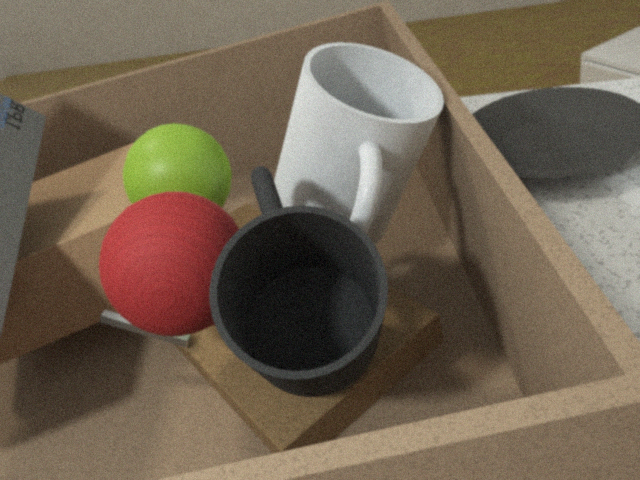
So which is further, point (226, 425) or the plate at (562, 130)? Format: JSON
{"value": "plate at (562, 130)"}
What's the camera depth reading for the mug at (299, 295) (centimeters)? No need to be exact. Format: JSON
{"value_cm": 30}
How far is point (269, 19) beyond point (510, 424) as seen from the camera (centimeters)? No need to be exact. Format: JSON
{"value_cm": 311}
